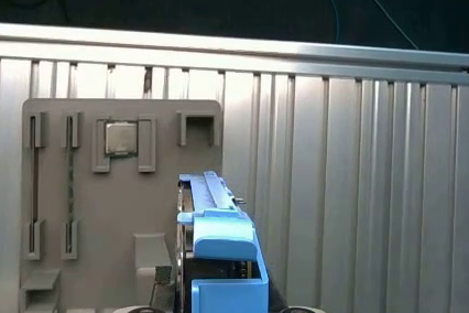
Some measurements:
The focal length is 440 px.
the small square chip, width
1.3in.
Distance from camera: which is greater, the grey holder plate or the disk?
The grey holder plate.
